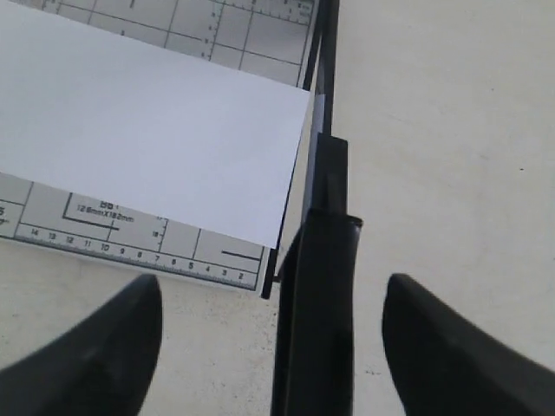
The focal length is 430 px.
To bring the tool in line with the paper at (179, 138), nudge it left.
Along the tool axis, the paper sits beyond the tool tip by 0.16 m.
